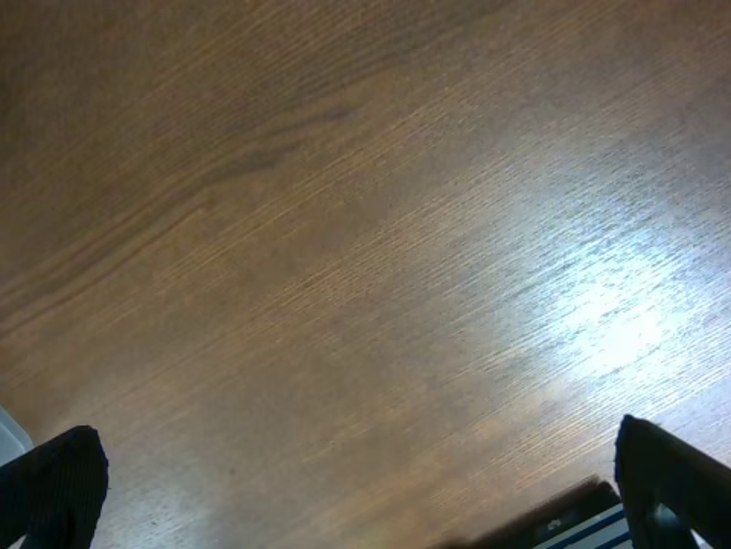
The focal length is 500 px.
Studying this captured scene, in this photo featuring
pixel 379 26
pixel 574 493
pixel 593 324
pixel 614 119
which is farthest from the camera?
pixel 574 493

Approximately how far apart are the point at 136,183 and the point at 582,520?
374 millimetres

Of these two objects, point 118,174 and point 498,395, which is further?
point 498,395

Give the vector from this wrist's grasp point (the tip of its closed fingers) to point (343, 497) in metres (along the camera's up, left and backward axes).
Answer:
(-0.127, 0.011, -0.261)

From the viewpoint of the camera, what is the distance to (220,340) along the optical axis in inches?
12.42

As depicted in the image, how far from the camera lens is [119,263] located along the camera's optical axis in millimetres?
296

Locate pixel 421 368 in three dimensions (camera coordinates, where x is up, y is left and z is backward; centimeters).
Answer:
(-6.2, -3.6, -33.2)

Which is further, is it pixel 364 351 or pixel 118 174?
pixel 364 351

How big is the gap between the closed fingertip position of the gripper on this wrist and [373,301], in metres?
0.223

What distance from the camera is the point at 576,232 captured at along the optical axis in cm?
31.5

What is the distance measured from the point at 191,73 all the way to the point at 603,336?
0.306 meters

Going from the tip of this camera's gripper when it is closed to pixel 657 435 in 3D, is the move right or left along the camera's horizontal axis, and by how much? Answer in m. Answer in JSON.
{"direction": "right", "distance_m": 0.055}

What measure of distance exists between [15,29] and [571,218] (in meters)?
0.338

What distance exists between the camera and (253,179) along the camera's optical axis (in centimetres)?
28.9

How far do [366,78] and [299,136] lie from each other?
0.164 ft

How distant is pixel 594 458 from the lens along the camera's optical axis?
0.363m

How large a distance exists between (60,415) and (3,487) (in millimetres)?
305

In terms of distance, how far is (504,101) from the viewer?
28.9 centimetres

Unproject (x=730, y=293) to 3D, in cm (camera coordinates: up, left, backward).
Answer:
(-1.2, -23.9, -33.5)

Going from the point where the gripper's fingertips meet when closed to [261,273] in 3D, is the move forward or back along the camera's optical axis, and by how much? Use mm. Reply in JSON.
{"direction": "forward", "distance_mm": 211}

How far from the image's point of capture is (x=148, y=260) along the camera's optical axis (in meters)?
0.297

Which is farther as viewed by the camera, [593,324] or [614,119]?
[593,324]

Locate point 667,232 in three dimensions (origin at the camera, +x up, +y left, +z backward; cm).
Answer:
(2.6, -19.0, -32.0)

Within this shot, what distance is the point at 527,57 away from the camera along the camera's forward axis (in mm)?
283

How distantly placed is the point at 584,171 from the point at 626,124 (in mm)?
35

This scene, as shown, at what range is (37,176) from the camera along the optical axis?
27.8 cm

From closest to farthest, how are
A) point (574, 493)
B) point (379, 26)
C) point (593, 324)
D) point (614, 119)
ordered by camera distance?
point (379, 26) → point (614, 119) → point (593, 324) → point (574, 493)
